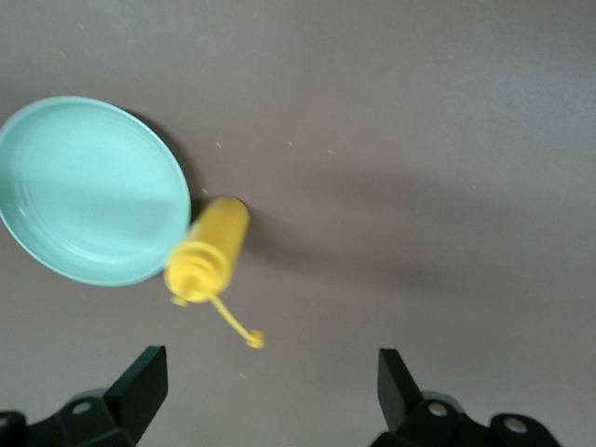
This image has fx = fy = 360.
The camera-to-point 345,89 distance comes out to fourteen inches.
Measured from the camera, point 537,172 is fifteen inches away.
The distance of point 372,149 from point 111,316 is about fifteen inches.
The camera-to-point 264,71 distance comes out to fourteen inches.
